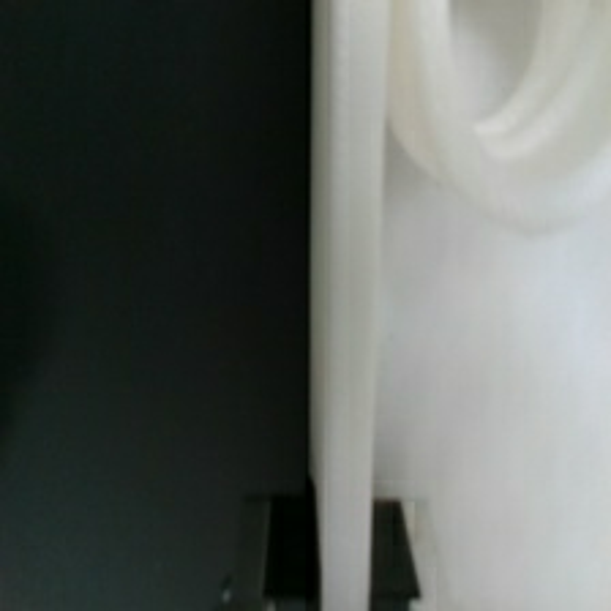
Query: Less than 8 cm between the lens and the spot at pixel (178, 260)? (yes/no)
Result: No.
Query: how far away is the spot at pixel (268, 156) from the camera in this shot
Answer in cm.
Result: 10.8 cm.
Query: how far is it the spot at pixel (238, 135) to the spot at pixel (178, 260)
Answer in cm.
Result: I'd say 2.4 cm.
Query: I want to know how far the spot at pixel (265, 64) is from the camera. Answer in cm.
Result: Its depth is about 10.4 cm.
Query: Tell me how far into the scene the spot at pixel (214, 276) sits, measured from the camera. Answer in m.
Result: The depth is 0.112 m.
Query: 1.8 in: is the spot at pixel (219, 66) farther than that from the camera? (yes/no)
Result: Yes.
